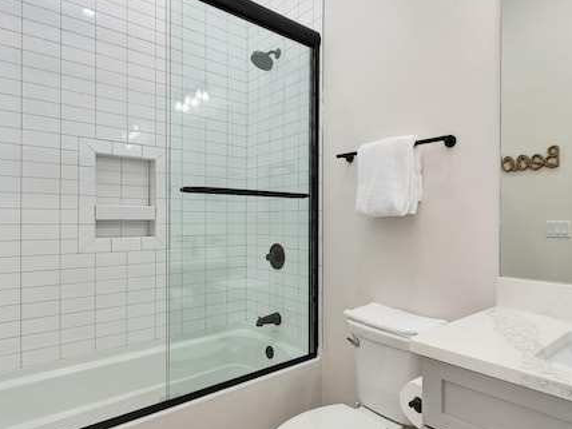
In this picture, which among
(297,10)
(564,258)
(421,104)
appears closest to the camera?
(564,258)

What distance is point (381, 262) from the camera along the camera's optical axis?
5.27ft

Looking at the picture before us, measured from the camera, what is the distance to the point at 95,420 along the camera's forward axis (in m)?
1.46

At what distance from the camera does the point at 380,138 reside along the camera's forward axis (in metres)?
1.62

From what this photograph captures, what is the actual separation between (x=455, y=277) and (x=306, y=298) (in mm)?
848

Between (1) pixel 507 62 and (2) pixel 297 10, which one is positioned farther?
(2) pixel 297 10

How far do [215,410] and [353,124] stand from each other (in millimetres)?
1399

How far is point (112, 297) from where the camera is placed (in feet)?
6.76

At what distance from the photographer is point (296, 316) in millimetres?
1938

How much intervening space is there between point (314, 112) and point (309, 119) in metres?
0.04

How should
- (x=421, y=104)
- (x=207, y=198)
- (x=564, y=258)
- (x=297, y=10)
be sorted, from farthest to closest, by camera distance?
(x=297, y=10) > (x=207, y=198) > (x=421, y=104) > (x=564, y=258)

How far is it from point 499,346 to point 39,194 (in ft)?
6.60

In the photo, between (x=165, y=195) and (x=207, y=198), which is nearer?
(x=207, y=198)

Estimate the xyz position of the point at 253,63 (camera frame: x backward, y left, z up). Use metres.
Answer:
(-1.90, 0.15, 0.74)

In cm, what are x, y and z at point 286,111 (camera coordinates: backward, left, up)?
(-197, -2, 53)

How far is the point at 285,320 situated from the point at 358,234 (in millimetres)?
610

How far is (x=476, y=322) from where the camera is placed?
0.99 m

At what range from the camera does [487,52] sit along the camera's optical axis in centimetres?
123

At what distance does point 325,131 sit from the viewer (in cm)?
193

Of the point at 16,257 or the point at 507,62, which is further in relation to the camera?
the point at 16,257

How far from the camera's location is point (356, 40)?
176 cm

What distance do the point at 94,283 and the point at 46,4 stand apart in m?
1.35

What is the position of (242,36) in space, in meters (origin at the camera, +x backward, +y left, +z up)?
(-1.83, 0.19, 0.84)
